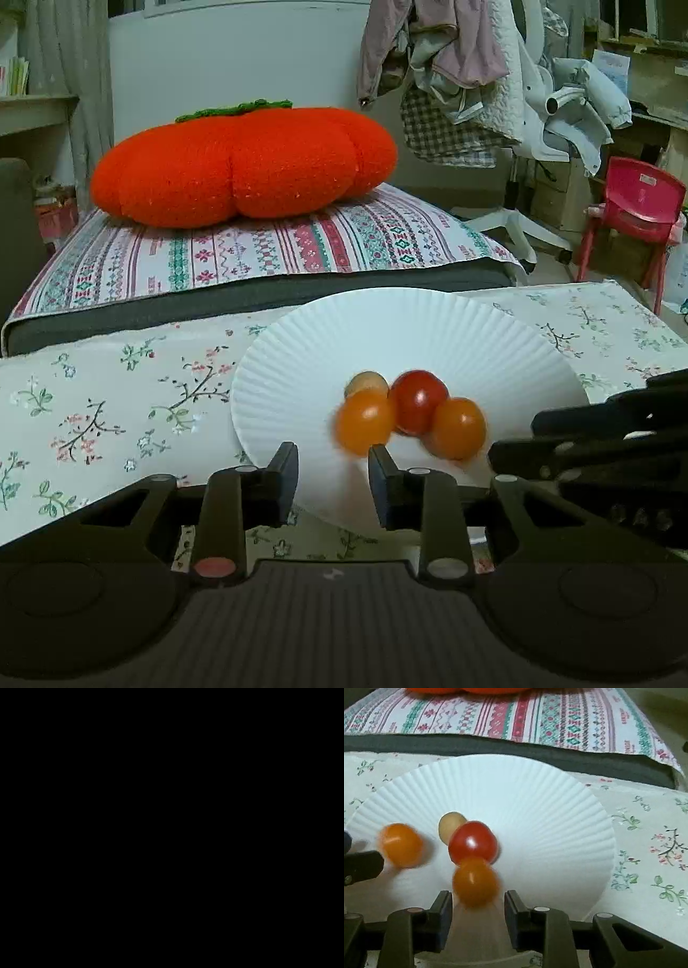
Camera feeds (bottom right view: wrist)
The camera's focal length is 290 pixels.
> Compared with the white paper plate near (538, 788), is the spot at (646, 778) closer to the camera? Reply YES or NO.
NO
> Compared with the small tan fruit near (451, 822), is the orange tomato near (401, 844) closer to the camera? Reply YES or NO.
YES
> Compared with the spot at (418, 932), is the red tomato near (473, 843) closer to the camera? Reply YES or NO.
NO
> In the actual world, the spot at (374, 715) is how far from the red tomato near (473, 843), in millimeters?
approx 294 mm
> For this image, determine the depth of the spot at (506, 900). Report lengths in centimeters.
Approximately 12.5 cm.
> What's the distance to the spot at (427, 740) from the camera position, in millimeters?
Roughly 351 mm from the viewpoint.
